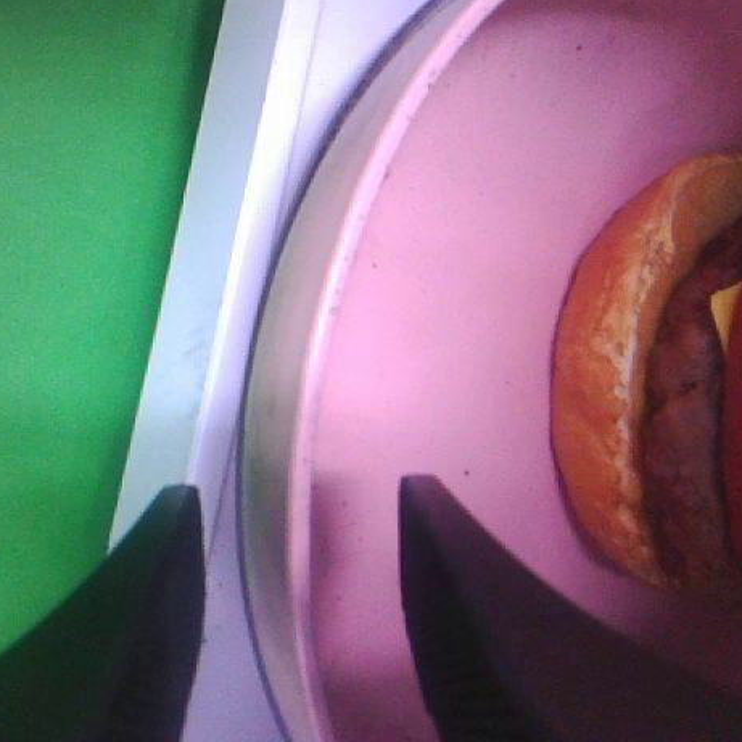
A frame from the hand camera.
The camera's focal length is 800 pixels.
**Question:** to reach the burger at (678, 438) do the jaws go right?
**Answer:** yes

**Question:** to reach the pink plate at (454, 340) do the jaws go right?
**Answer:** yes

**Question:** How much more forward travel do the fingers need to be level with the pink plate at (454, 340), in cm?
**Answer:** 7.3 cm

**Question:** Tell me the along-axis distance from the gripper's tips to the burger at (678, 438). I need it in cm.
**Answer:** 6.1 cm

